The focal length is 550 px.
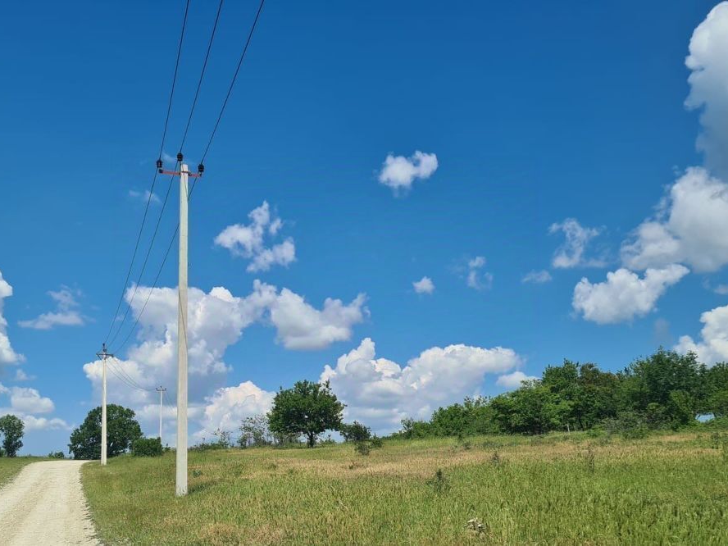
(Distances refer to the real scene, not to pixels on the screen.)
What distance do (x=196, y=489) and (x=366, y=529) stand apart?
45.4ft

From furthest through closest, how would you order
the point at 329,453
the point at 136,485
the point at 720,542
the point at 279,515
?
the point at 329,453 → the point at 136,485 → the point at 279,515 → the point at 720,542

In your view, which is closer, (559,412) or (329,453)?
(329,453)

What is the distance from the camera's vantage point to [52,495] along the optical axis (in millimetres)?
26792

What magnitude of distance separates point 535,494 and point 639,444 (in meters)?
20.9

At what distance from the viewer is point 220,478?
2621 centimetres

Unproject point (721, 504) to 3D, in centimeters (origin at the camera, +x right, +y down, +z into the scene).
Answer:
(758, 493, 1236)

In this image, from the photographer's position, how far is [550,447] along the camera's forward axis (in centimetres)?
3645

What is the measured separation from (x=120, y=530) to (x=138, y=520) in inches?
48.6

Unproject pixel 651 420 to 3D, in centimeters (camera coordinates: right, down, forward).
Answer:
(3018, 1563, 6076)

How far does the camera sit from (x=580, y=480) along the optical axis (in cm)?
1631

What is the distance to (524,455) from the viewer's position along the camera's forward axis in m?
29.1

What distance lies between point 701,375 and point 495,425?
29960mm

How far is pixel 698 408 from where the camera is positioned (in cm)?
6690

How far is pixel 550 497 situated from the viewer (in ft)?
44.3

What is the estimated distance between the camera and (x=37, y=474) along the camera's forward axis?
41019 mm

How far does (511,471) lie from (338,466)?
47.2 ft

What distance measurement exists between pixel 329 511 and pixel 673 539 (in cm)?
729

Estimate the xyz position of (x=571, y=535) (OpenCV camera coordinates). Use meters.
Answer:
(3.67, 4.67, 10.12)

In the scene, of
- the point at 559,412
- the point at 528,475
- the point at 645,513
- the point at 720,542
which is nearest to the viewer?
the point at 720,542

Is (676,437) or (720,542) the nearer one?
(720,542)

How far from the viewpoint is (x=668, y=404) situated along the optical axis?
7352 cm
